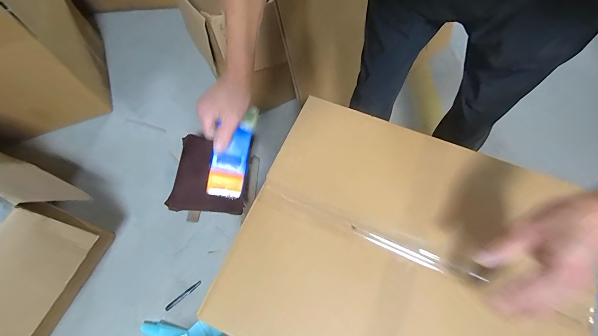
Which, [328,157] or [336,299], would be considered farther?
[328,157]

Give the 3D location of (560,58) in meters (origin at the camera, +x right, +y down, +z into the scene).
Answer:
(0.447, -0.188, 0.477)

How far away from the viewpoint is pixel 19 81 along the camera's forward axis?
1.19 metres

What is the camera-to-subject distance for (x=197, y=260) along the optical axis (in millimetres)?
1022

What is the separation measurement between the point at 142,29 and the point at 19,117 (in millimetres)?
741

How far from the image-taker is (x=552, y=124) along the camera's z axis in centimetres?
179.4

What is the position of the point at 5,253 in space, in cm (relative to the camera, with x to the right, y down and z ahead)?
(-69.9, 20.3, 66.3)

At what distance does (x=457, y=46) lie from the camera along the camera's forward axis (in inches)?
50.44

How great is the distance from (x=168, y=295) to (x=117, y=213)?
14.14 inches

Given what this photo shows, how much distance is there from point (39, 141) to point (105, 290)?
2.410ft

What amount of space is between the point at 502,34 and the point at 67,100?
1.78 meters

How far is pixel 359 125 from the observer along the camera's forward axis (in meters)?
0.53

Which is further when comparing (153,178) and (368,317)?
(153,178)

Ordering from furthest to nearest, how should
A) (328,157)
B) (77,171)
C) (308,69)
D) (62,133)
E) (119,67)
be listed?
1. (119,67)
2. (62,133)
3. (77,171)
4. (308,69)
5. (328,157)

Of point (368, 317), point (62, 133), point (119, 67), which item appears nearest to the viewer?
point (368, 317)

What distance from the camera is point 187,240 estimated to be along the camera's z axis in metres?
1.05

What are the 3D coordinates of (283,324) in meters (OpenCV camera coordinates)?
(-0.022, 0.231, 0.409)

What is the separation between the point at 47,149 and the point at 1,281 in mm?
674

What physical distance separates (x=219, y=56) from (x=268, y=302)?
2.572 ft

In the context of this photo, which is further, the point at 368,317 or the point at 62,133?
the point at 62,133

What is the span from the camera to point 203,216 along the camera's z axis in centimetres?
107.7

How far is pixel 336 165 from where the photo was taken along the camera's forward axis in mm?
513

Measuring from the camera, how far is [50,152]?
44.64 inches
